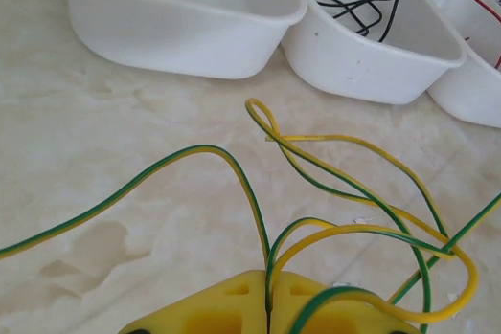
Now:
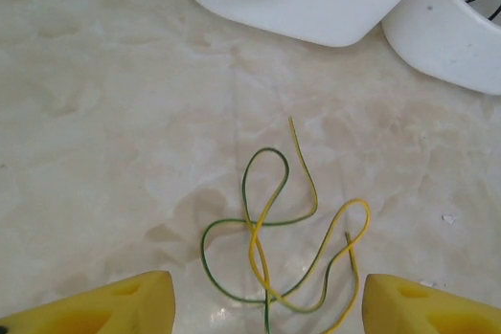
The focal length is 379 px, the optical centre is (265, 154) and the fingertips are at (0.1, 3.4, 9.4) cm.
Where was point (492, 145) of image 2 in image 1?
[403, 150]
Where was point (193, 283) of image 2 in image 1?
[91, 312]
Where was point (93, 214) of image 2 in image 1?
out of view
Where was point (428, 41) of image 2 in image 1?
[323, 63]
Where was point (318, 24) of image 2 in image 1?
[213, 60]
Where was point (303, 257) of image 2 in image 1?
[208, 274]
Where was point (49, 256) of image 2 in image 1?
out of view
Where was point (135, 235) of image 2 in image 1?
[29, 274]
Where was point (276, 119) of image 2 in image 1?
[179, 150]
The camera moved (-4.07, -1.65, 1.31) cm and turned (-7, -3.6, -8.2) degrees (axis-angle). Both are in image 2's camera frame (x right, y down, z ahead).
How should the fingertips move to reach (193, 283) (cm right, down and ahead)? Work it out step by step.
Same point in image 1: (91, 312)
Lens distortion: small
Corrected for the turn = (91, 312) rotated by (7, 3.6, 8.2) degrees = (109, 234)
Shift in x = 109 - 193 = -84 px
Pixels from centre = 109 - 265 = -156 px
Depth = (focal length * move right - pixels from centre * move ahead) / shift = (379 * (-4.07) - (-156) * 1.31) / (-84) = (-1542.53 - (-204.36)) / (-84) = -1338.17 / (-84) = 15.9 cm
Right of the camera = (x - centre x) * depth / focal length = (193 - 265) * 15.9 / 379 = -3.0 cm
Down from the camera = (y - centre y) * depth / focal length = (283 - 154) * 15.9 / 379 = 5.4 cm
From the fingertips = (right, down, depth) - fingertips = (-3.0, 5.4, 15.9) - (0.1, 3.4, 9.4) = (-3.1, 2.0, 6.5) cm
Between the fingers? no
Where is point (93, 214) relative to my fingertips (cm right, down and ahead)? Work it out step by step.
Same point in image 1: out of view, so can't triangulate
Depth ≈ 15.1 cm
Right of the camera = (x - centre x) * depth / focal length = (93 - 265) * 15.1 / 379 = -6.9 cm
Down from the camera = (y - centre y) * depth / focal length = (214 - 154) * 15.1 / 379 = 2.4 cm
From the fingertips = (right, down, depth) - fingertips = (-6.9, 2.4, 15.1) - (0.1, 3.4, 9.4) = (-7.0, -1.0, 5.7) cm
Between the fingers? no
